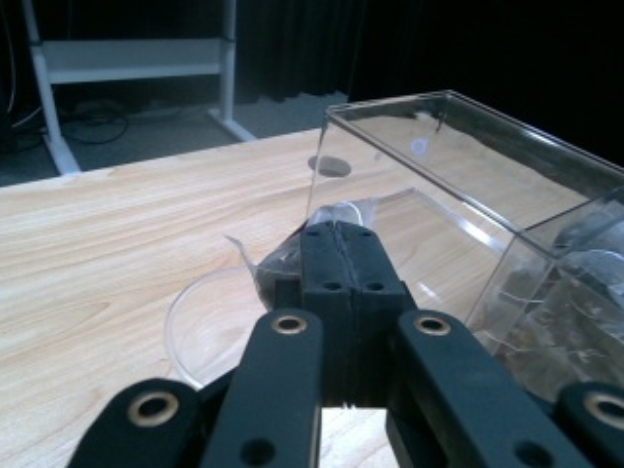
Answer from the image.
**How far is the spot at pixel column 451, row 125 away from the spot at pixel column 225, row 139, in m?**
about 1.561 metres

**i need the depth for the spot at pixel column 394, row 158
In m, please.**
about 0.276 metres

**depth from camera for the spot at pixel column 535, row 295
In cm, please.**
about 23.0 centimetres

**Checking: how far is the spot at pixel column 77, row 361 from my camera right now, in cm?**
about 23.9 centimetres

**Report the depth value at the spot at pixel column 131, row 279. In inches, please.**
about 11.7 inches

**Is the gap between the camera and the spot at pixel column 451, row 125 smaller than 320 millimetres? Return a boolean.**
false

